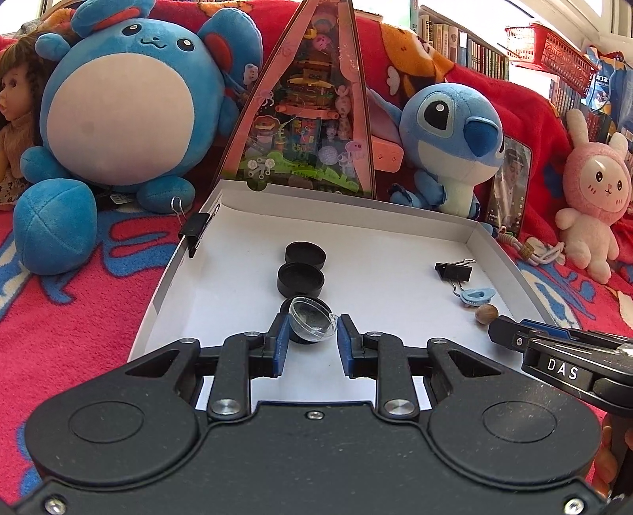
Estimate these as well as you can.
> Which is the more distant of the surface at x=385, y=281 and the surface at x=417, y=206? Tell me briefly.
The surface at x=417, y=206, it's more distant.
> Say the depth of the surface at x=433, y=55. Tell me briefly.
Approximately 33.5 centimetres.
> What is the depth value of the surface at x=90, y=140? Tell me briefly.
It's about 18.8 centimetres away.
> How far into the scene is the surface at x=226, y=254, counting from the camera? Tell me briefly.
23.3 centimetres, roughly.
